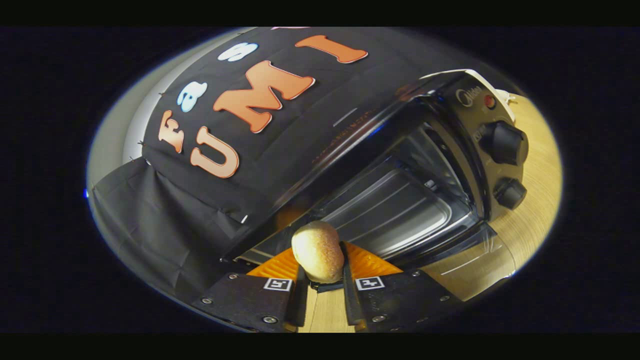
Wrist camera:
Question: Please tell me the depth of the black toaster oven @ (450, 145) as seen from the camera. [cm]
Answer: About 9.9 centimeters

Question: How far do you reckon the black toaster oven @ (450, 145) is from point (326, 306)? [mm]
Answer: About 350 millimeters

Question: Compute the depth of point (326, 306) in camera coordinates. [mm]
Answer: About 236 millimeters

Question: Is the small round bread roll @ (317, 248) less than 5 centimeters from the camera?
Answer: No

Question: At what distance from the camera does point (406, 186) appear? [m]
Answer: About 0.229 meters

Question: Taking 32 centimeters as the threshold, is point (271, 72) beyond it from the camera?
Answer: Yes

